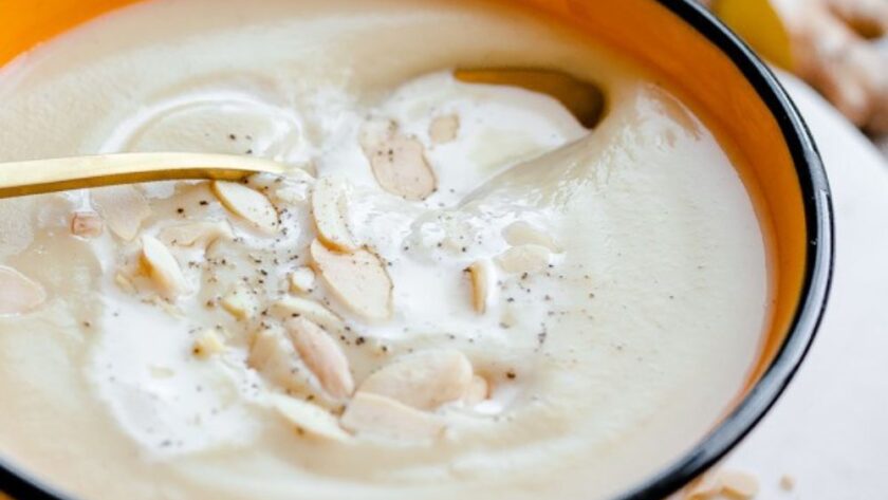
distance from camera to the toasted almond flake @ column 423, row 378 - 32.4 cm
nearer to lens (point column 277, row 66 / point column 18, row 306) - Point column 18, row 306
camera-to-point column 543, row 363 distance - 32.9 cm
spatial distance the toasted almond flake @ column 423, row 378 to point column 543, row 363 - 2.2 cm
point column 319, row 47 z-depth - 39.2 cm
